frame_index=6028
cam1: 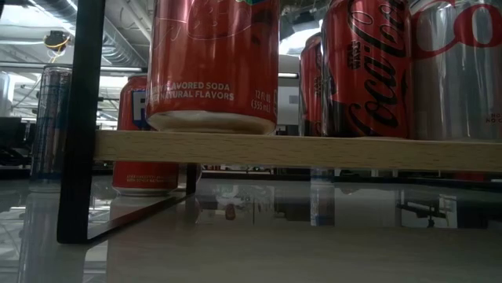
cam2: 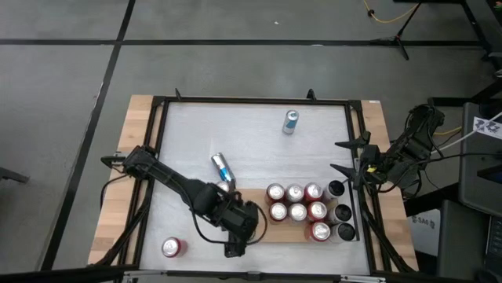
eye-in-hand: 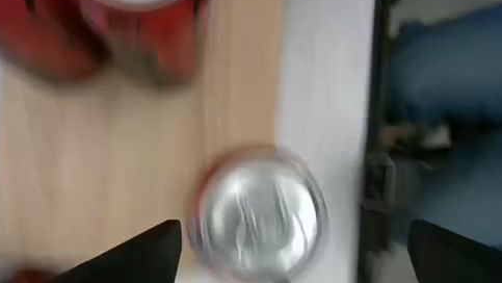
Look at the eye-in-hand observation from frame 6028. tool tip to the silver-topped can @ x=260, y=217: 14.0 cm
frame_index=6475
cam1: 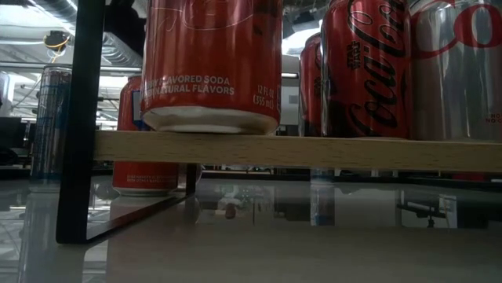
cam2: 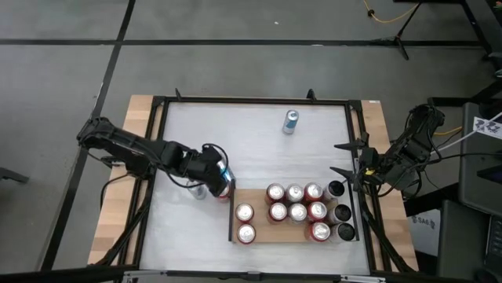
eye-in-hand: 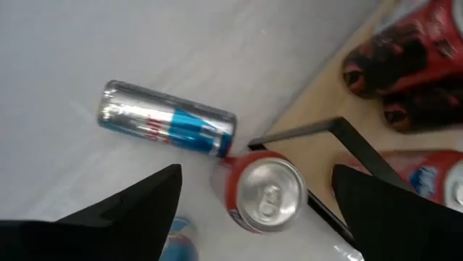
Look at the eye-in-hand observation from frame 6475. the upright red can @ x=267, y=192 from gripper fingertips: 7.8 cm
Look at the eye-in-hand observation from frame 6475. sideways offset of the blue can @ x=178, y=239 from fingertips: left: 6.0 cm
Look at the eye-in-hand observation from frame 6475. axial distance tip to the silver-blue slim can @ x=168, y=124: 12.7 cm
